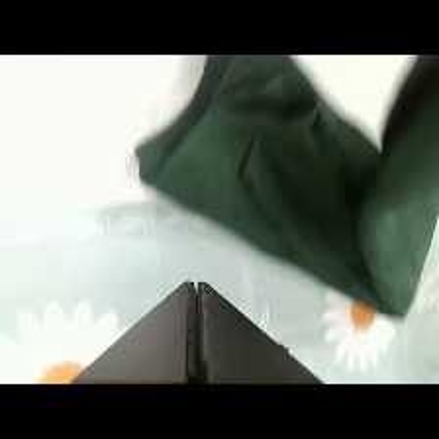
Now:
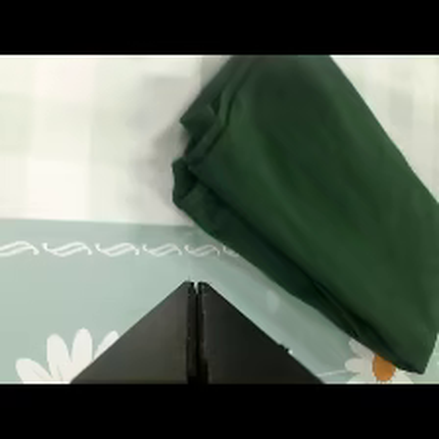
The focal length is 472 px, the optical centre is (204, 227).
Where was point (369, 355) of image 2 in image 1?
[347, 303]
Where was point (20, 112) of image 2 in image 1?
out of view
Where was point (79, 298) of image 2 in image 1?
[44, 276]
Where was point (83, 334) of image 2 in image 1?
[52, 309]
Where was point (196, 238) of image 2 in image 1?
[158, 205]
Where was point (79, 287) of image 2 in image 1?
[42, 265]
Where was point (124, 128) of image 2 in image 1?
[70, 102]
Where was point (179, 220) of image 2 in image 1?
[138, 189]
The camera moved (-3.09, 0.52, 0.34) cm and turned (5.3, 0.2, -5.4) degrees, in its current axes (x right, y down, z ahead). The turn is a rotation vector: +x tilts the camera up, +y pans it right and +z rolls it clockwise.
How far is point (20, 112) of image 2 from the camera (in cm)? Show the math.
Match in image 1: out of view, so can't triangulate
Estimated depth ~ 29.1 cm
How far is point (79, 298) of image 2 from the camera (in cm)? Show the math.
Match in image 1: (44, 276)
Lens distortion: small
Corrected for the turn = (44, 276) rotated by (-5.3, -0.2, 5.4) degrees = (34, 305)
Parallax in x = 34 - 79 = -45 px
Pixels from centre = 34 - 204 = -170 px
Depth = (focal length * move right - pixels from centre * move ahead) / parallax = (472 * (-3.09) - (-170) * 0.34) / (-45) = (-1458.48 - (-57.8)) / (-45) = -1400.68 / (-45) = 31.1 cm
